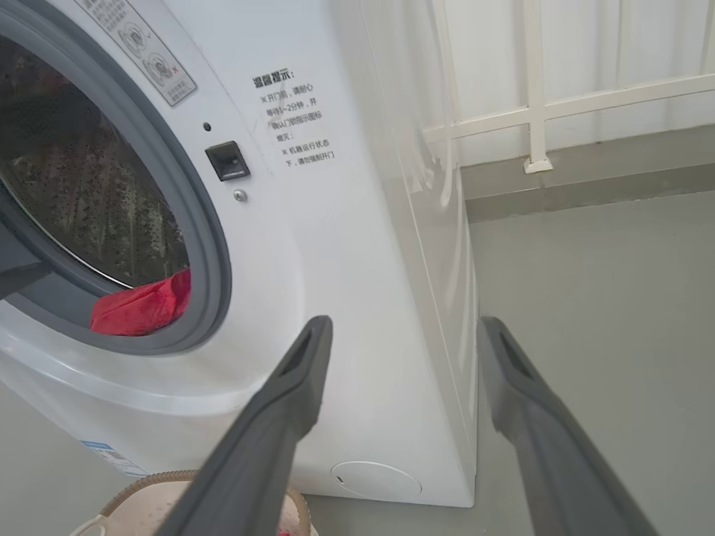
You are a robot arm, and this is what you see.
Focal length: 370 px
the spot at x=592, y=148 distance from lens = 91.6 cm
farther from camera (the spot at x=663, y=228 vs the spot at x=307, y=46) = the spot at x=663, y=228
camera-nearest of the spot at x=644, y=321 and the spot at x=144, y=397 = the spot at x=144, y=397
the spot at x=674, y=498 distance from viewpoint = 35.6 cm
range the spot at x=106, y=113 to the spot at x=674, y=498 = 63.0 cm
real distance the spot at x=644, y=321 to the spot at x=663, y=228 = 28.9 cm
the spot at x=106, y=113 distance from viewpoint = 23.2 cm
